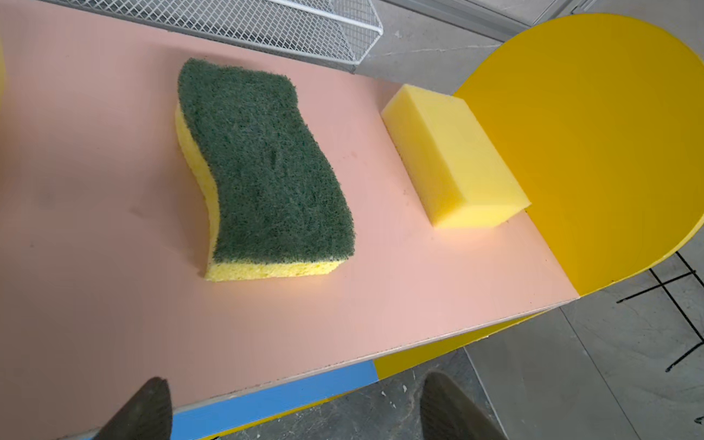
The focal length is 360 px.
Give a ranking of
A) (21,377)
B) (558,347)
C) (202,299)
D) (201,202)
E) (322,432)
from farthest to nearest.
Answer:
(558,347) > (322,432) > (201,202) > (202,299) > (21,377)

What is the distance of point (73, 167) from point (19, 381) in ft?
0.257

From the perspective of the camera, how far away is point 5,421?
9.6 cm

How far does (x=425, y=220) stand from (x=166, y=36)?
0.198 metres

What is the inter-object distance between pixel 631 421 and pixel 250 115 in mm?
745

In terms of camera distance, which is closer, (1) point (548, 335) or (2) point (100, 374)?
(2) point (100, 374)

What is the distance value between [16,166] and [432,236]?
22.1cm

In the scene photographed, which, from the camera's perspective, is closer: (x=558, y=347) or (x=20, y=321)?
(x=20, y=321)

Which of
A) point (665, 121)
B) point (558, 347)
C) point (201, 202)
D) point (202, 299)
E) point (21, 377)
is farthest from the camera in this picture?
point (558, 347)

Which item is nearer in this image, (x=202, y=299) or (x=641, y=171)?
(x=202, y=299)

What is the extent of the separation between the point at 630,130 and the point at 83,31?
35.0cm

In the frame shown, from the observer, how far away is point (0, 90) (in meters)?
0.131

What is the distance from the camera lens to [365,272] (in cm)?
20.1

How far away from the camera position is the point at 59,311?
4.50 inches

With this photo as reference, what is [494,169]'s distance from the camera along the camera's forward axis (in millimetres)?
273

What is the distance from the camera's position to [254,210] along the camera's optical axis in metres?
0.151

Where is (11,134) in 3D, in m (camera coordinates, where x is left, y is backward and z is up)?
(0.141, -0.129, 0.033)

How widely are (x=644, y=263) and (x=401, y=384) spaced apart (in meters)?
0.476

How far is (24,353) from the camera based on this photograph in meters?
0.104

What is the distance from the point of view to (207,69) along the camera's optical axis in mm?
178

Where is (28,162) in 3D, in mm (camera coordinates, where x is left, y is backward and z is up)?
(131, -128, 21)

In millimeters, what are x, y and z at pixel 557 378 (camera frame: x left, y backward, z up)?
(-352, -727, -256)

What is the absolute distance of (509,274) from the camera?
0.271 m
